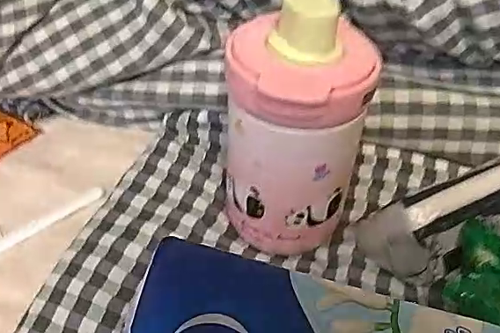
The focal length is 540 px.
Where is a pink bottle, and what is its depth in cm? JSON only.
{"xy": [303, 74], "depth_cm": 26.2}
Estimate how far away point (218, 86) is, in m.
0.392
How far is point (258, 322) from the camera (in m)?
0.098
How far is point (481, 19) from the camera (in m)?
0.317
